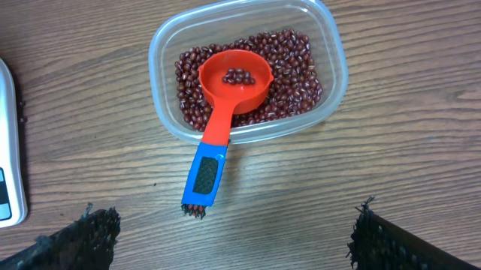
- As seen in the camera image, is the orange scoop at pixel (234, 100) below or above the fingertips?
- The orange scoop at pixel (234, 100) appears above the fingertips in the camera image.
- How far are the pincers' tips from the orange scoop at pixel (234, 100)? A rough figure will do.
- I'd put it at 5 inches.
